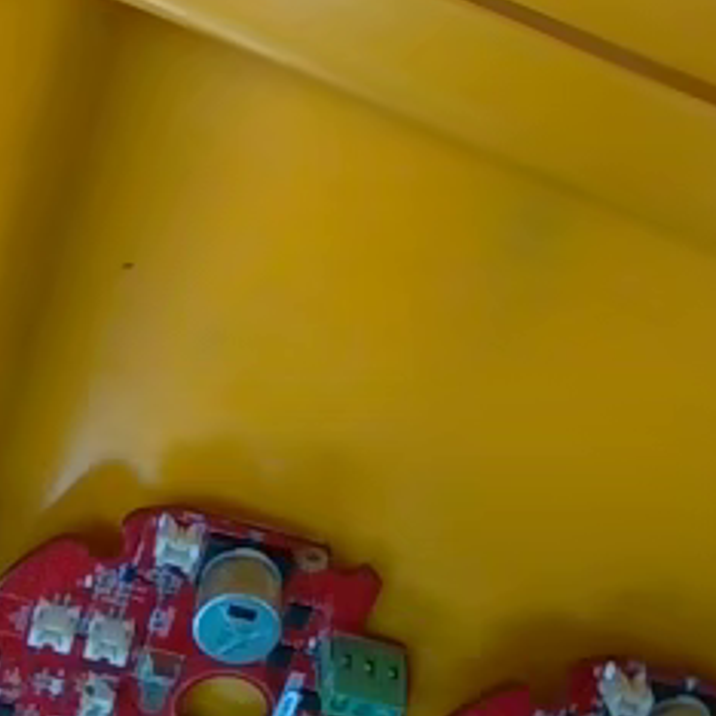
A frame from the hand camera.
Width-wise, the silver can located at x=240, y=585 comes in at 1.5 cm.
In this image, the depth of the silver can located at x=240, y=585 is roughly 21.8 cm.
